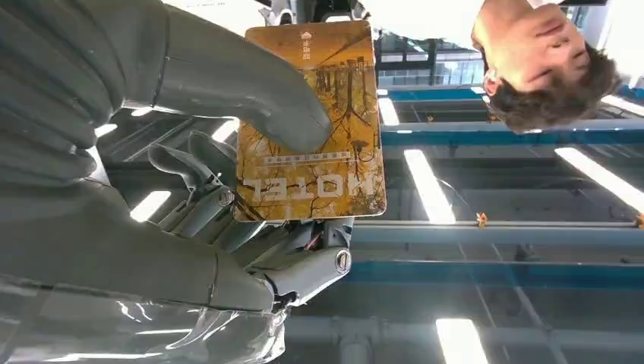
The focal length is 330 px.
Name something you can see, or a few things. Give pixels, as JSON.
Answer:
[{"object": "yellow hotel card", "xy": [351, 121]}]

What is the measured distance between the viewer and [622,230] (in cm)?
207.7
